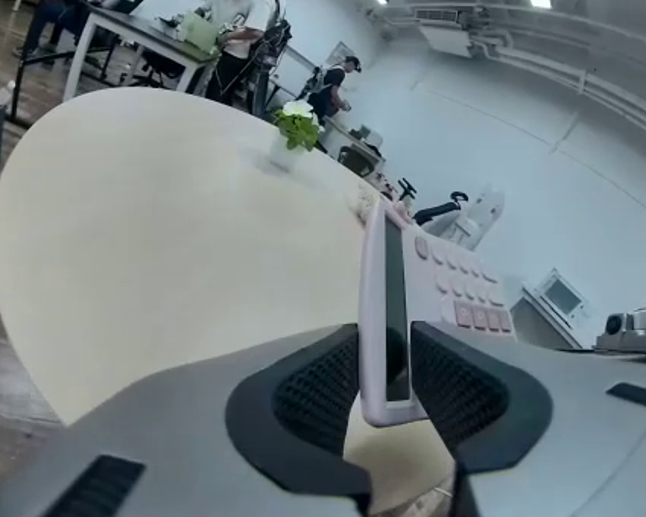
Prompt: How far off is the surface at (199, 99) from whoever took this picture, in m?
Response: About 0.570 metres from the camera.

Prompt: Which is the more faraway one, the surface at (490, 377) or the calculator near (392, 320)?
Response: The calculator near (392, 320), I'd say.

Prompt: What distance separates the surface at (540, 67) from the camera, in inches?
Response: About 49.8 inches.

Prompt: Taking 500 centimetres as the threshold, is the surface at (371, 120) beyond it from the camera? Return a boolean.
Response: false

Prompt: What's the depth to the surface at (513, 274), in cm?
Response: Its depth is about 192.7 centimetres.

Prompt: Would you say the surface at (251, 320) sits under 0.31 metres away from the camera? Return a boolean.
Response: true

